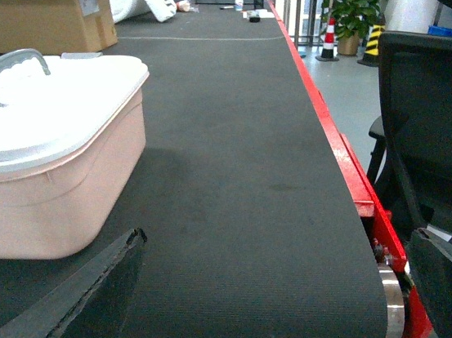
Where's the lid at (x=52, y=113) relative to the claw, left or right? left
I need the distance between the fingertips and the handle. around 423 mm
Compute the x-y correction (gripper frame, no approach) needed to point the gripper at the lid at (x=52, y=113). left 204 mm / down 49 mm
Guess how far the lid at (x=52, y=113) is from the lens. around 326 mm
